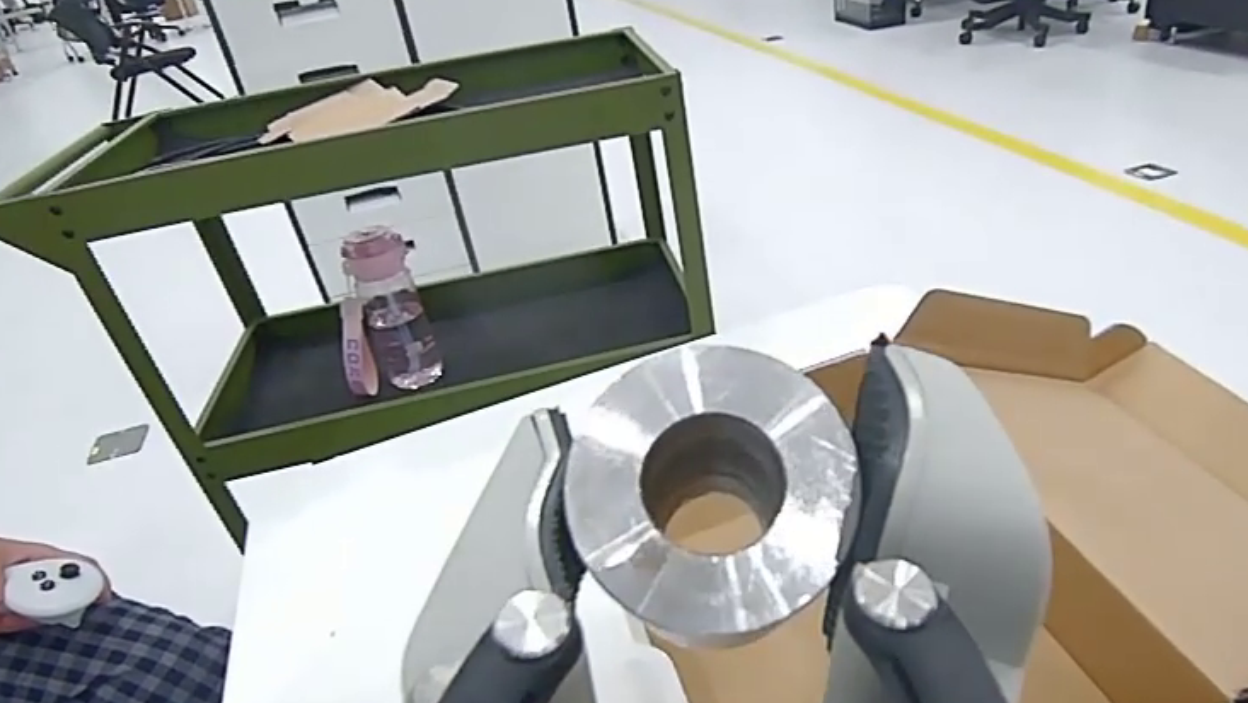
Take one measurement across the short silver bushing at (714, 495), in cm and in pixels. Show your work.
Real span ≈ 3.8 cm
Edge pixels: (565, 495), (853, 495)
Apparent span = 853 - 565 = 288 px
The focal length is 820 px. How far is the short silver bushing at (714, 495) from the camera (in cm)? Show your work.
Depth = focal length × real span / apparent span = 820 × 3.8 / 288 = 10.8 cm
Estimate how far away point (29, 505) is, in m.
1.659
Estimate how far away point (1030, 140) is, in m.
2.683
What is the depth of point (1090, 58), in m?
3.402
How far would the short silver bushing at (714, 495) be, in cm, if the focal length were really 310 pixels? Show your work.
Depth = focal length × real span / apparent span = 310 × 3.8 / 288 = 4.1 cm
